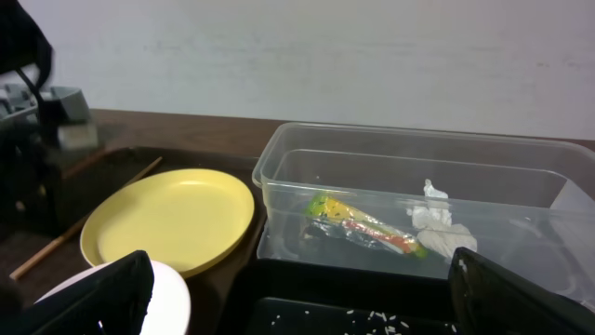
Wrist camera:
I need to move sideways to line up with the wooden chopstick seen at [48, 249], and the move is 0.264 metres to the left.
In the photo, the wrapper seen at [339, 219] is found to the right of the gripper.
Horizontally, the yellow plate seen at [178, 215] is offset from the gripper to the left.
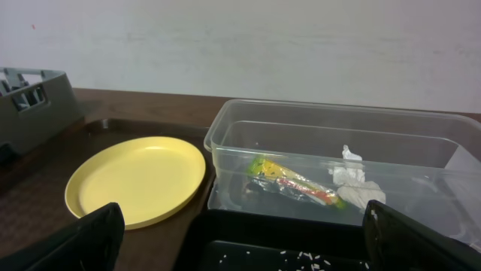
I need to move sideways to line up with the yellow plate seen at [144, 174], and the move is 0.142 metres to the left.
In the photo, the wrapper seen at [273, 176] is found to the right of the gripper.
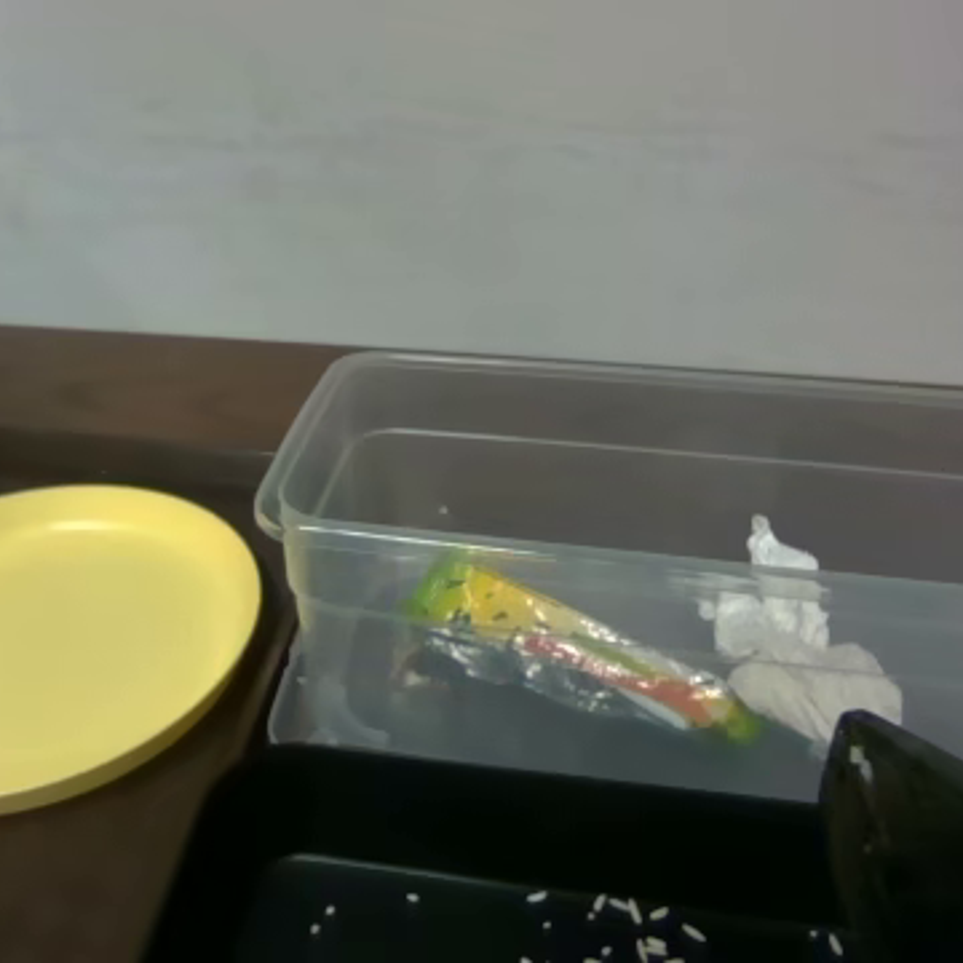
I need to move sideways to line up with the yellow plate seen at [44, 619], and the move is 0.142 metres to the left.
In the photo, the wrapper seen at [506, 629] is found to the right of the gripper.
